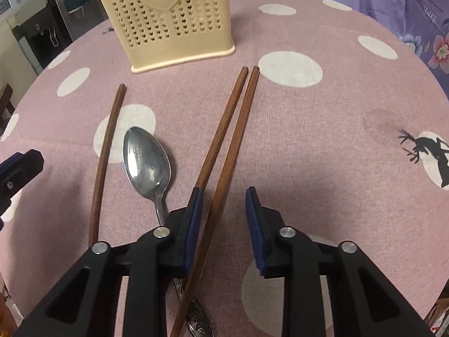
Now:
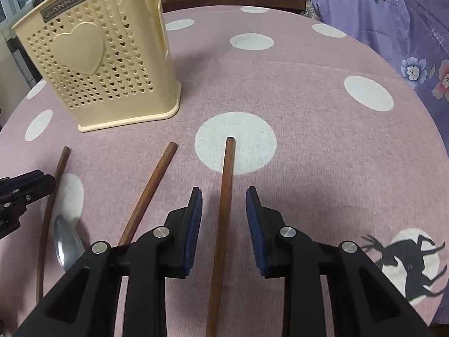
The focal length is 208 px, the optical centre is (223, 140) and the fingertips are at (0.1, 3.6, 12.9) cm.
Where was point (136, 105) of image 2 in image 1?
[201, 43]
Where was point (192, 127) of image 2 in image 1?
[253, 60]
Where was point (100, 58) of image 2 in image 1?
out of view
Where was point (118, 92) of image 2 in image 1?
[187, 29]
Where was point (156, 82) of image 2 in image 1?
[224, 21]
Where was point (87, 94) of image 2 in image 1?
[154, 31]
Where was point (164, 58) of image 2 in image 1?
[228, 7]
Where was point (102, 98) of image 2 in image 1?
[169, 35]
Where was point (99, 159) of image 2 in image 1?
[166, 88]
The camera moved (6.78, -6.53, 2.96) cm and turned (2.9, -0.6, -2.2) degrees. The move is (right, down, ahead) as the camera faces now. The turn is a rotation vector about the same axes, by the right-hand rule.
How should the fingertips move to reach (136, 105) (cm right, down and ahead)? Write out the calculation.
In image 1: (201, 43)
Lens distortion: too large to triangulate
Depth by eye ~ 19.0 cm
Right of the camera ~ -8.6 cm
Down from the camera ~ -3.5 cm
From the fingertips = (right, down, depth) - fingertips = (-8.6, -3.5, 19.0) - (0.1, 3.6, 12.9) = (-8.7, -7.1, 6.1) cm
Would the fingertips close on that exact spot? no
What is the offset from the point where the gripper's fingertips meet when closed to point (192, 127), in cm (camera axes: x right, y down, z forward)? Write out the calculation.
In image 1: (253, 60)
Lens distortion: small
Without the rotation = (253, 60) rotated by (-2.9, 0.6, 2.2) degrees = (257, 73)
Disparity in x = 257 - 192 = 65 px
Pixels from centre = 257 - 223 = 34 px
Depth = (focal length * move right - pixels from centre * move ahead) / disparity = (208 * 6.78 - 34 * 2.96) / 65 = (1410.24 - 100.64) / 65 = 1309.6 / 65 = 20.1 cm
Right of the camera = (x - centre x) * depth / focal length = (192 - 223) * 20.1 / 208 = -3.0 cm
Down from the camera = (y - centre y) * depth / focal length = (127 - 140) * 20.1 / 208 = -1.3 cm
From the fingertips = (right, down, depth) - fingertips = (-3.0, -1.3, 20.1) - (0.1, 3.6, 12.9) = (-3.1, -4.9, 7.2) cm
Would the fingertips close on that exact spot? no
